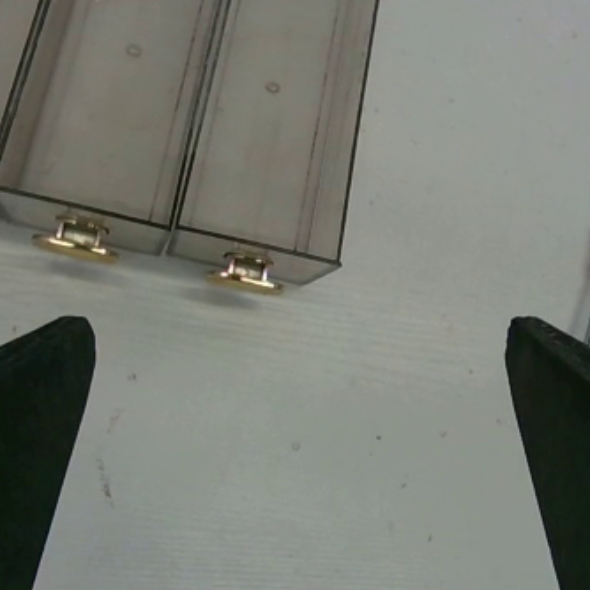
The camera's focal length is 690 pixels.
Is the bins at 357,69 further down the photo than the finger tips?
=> No.
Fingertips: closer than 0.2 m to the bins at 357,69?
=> No.
